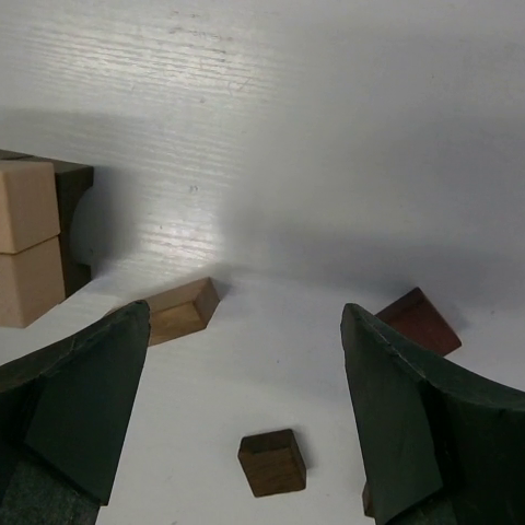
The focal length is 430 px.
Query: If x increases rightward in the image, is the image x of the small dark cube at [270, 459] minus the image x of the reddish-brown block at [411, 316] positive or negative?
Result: Negative
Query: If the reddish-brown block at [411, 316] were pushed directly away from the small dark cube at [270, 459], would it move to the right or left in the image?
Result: Right
